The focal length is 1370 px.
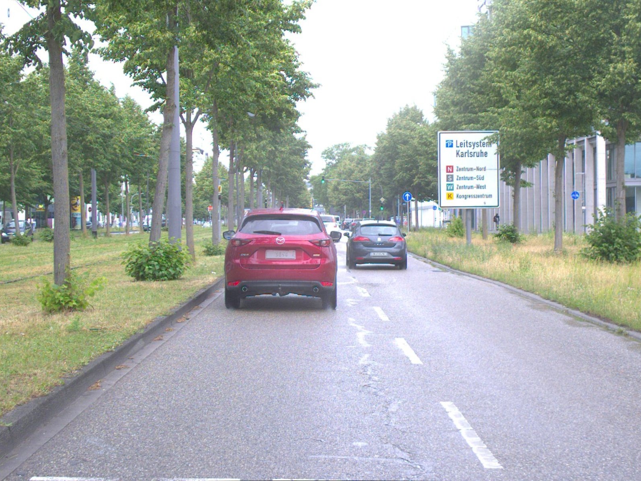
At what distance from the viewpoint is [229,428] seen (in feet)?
32.2

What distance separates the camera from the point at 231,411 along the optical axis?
1065cm

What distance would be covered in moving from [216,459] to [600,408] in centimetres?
387

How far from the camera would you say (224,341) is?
16554mm

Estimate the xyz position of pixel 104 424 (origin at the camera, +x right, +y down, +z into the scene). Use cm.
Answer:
(-157, 132, 994)

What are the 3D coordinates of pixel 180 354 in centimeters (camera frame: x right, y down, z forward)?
(-152, 123, 1488)

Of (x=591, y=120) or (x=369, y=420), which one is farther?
(x=591, y=120)

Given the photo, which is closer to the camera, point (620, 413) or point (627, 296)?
point (620, 413)

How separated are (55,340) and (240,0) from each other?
1614cm

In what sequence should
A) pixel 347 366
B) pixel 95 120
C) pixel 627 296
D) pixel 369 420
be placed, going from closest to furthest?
pixel 369 420 < pixel 347 366 < pixel 627 296 < pixel 95 120

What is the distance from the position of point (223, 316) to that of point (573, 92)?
69.0ft

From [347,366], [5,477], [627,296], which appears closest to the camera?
[5,477]

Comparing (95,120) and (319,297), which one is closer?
(319,297)

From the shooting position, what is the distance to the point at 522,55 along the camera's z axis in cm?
4779

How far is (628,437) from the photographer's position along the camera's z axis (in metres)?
9.71

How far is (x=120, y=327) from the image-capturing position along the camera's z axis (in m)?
16.1

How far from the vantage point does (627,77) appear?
36.1 metres

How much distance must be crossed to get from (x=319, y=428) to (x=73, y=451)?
2.00 metres

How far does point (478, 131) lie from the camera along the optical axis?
53.6 m

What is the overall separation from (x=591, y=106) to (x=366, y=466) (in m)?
31.8

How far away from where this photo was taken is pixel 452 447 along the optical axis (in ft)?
30.0

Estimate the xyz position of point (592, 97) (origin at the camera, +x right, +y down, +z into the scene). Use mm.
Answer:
(7520, -3935, 37974)

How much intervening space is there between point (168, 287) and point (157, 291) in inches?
59.0
